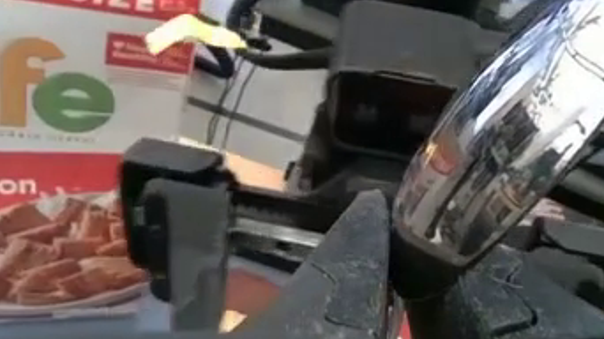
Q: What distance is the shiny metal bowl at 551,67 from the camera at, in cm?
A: 7.1 centimeters
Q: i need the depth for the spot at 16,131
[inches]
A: 15.3 inches
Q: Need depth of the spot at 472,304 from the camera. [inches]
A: 2.5 inches
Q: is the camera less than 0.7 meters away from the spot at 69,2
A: yes
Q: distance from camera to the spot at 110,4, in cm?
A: 33.9 centimeters
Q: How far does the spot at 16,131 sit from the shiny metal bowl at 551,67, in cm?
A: 38.5 centimeters
